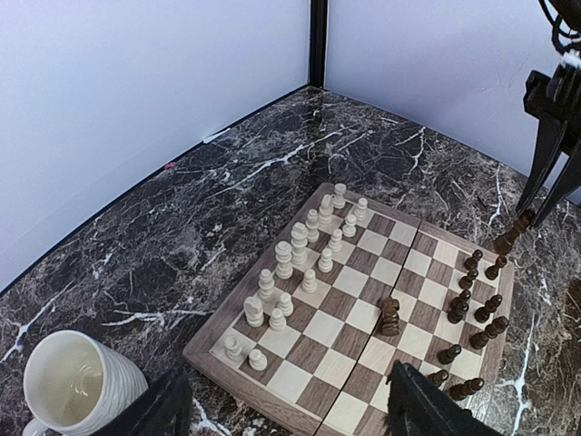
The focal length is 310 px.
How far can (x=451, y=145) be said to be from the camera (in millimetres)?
539

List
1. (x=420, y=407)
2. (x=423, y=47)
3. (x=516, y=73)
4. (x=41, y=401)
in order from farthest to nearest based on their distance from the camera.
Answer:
1. (x=423, y=47)
2. (x=516, y=73)
3. (x=41, y=401)
4. (x=420, y=407)

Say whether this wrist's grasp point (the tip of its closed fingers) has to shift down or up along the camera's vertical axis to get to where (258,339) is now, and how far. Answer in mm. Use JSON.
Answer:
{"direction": "down", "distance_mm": 58}

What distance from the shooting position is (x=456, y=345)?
238mm

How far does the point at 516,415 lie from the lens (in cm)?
21.8

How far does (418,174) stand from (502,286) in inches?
9.27

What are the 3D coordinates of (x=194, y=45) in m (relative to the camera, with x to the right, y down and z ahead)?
(-0.150, -0.296, 0.459)

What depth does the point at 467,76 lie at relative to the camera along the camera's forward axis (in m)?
0.513

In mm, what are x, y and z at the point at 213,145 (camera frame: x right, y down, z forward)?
(-124, -133, 538)

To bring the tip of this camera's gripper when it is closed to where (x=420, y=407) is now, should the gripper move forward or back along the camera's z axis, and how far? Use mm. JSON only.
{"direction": "back", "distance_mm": 27}

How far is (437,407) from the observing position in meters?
0.061

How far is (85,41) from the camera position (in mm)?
313

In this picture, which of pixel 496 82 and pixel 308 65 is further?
pixel 308 65

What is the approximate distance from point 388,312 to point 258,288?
133 millimetres

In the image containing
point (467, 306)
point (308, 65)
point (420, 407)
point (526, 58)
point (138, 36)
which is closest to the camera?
point (420, 407)

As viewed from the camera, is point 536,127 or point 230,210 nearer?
point 230,210

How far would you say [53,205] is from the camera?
383mm

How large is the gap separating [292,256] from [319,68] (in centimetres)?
59.1

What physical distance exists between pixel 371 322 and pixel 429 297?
7.3 centimetres

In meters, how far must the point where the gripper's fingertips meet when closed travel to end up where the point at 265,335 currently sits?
0.197

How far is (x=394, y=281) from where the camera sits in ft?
1.037

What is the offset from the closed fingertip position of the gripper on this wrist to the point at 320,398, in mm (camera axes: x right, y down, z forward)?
(30, 100, 146)

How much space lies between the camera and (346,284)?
31.6 cm

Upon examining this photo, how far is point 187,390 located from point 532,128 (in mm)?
706

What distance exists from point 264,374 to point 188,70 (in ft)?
1.556

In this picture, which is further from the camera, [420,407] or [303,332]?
[303,332]

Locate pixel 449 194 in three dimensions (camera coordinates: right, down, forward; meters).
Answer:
(0.264, -0.040, 0.444)
